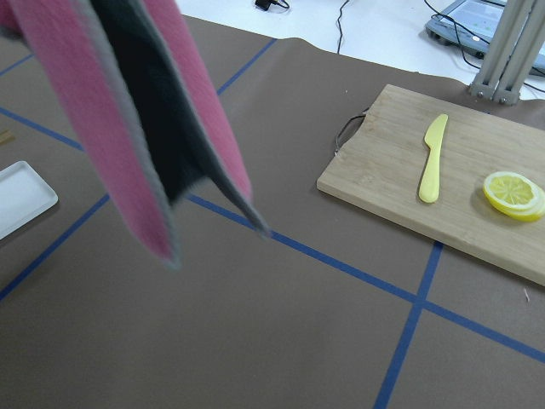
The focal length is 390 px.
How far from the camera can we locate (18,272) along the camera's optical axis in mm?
453

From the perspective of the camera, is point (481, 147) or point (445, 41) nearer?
point (481, 147)

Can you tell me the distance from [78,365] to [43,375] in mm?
33

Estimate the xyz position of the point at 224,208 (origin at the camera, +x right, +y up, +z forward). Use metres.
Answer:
(-0.062, -0.006, 0.498)

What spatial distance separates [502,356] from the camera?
1.205 ft

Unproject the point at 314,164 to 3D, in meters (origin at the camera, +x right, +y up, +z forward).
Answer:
(0.056, 0.053, 0.540)

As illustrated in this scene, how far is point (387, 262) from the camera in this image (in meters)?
0.437

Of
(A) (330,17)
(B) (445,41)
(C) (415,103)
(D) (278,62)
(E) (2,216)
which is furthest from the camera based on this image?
(A) (330,17)

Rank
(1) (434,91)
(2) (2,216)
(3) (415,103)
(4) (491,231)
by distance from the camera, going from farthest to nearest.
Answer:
(1) (434,91) → (3) (415,103) → (2) (2,216) → (4) (491,231)

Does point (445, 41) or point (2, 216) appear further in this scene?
point (445, 41)

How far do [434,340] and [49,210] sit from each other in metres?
0.481

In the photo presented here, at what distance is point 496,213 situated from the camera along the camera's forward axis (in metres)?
0.452

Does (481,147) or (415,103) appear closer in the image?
(481,147)

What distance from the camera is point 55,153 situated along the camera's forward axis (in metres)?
0.581

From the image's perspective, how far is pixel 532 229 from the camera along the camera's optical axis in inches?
17.17

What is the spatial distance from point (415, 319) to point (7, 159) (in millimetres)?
593

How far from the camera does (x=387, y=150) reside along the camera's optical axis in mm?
528

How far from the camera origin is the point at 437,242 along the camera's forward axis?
45.2 centimetres

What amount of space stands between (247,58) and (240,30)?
105mm

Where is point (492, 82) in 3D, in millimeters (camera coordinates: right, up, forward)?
(325, 179, 583)

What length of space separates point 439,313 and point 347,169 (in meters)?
0.204

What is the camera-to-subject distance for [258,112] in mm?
620

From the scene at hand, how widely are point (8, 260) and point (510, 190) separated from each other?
590 mm
